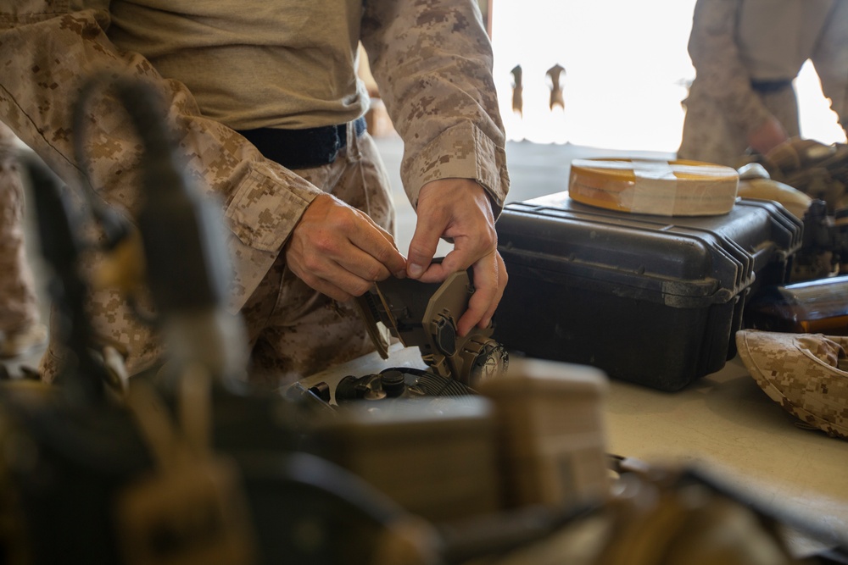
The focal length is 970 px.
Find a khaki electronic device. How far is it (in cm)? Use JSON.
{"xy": [435, 327], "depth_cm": 105.2}
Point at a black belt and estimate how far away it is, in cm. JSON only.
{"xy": [303, 143], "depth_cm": 120.5}
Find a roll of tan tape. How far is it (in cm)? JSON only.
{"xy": [655, 185], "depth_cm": 128.5}
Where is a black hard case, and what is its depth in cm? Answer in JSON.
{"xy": [636, 284], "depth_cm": 119.2}
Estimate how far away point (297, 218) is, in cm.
104.8
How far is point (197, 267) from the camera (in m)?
0.608
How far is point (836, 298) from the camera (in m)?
1.215
